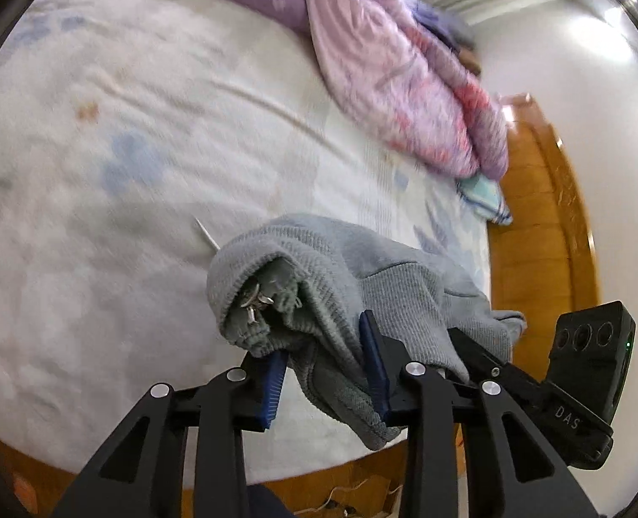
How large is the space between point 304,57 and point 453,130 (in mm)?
457

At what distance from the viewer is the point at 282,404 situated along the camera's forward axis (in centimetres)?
30.5

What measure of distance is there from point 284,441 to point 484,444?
0.336 metres

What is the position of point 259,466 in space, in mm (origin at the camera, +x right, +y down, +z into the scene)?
(-83, 285, 266)

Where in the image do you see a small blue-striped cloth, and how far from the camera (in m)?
[485, 197], 0.933 m

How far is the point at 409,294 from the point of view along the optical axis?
0.126m

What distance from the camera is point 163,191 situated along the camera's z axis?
251 mm

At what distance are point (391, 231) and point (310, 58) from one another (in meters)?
0.432

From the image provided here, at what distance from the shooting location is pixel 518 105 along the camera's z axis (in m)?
1.082

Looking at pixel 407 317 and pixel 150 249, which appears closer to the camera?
pixel 407 317

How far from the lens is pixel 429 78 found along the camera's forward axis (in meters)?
0.563

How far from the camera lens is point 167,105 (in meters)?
0.255

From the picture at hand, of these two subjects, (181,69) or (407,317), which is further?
(181,69)

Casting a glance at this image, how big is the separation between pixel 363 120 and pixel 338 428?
0.615m

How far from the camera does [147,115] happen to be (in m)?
0.237

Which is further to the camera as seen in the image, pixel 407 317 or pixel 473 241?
pixel 473 241

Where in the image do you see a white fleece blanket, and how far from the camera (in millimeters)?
(112, 155), 209 millimeters

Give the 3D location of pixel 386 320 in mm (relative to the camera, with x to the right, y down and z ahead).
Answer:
(33, 30, 122)

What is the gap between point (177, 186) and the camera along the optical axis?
26.3 cm

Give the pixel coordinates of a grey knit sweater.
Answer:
(391,282)
